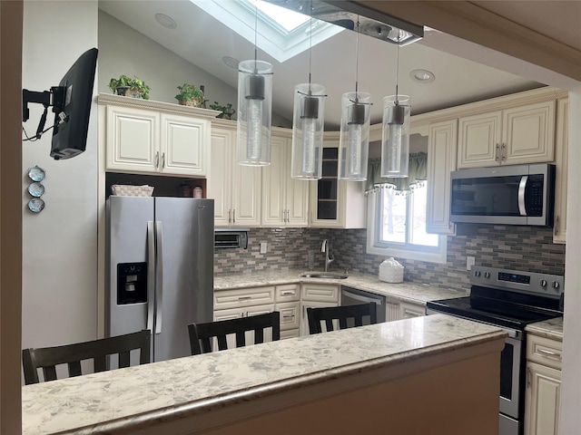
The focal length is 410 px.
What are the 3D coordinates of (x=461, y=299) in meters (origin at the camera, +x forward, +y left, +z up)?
(3.18, -1.34, -0.64)

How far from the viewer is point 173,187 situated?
3.78 metres

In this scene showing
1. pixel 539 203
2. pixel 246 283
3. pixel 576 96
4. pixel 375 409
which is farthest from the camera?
pixel 246 283

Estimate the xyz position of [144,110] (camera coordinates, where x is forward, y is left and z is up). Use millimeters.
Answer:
(3266, 1170, 863)

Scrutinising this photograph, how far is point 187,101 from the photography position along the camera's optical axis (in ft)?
11.5

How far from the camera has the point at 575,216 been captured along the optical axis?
1874 mm

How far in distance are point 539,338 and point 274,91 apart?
3.04 m

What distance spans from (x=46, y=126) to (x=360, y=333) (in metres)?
2.64

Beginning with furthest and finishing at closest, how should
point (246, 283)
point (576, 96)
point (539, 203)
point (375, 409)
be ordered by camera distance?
point (246, 283) → point (539, 203) → point (576, 96) → point (375, 409)

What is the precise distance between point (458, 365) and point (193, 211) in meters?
2.22

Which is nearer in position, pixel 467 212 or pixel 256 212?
pixel 467 212

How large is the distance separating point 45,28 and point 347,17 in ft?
9.14

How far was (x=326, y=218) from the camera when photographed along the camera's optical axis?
438 centimetres

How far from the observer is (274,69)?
12.1 ft

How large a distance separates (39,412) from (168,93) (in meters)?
3.39

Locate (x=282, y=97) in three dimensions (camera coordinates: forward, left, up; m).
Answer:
(4.11, 0.08, 1.21)

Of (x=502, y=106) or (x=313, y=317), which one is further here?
(x=502, y=106)

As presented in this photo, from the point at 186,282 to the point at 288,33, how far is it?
218 centimetres

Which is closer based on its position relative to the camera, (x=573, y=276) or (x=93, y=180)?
(x=573, y=276)

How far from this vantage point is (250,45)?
11.2 feet

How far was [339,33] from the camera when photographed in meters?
2.93

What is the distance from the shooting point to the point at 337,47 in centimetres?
310

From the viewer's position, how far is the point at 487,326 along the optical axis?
68.7 inches
